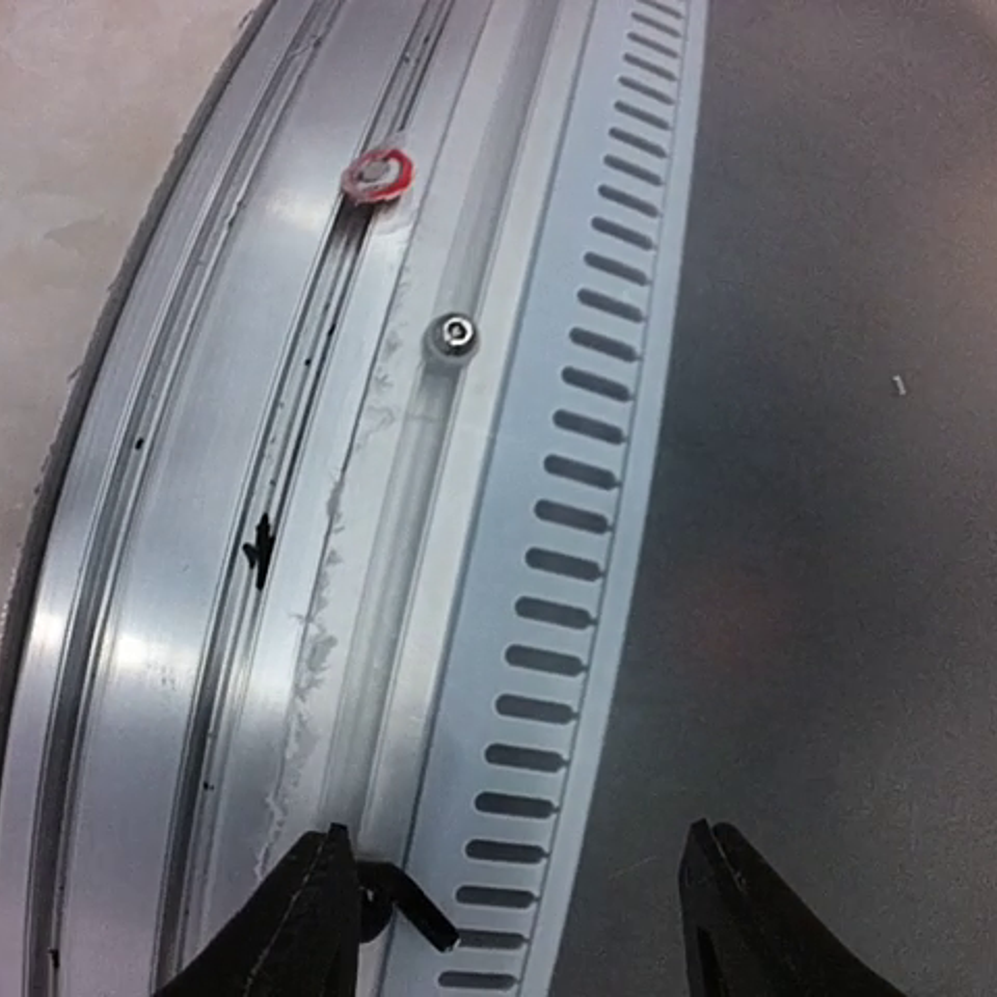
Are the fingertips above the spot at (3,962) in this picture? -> yes
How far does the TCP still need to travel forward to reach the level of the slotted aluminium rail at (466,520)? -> 76 mm
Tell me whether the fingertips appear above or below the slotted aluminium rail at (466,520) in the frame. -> below
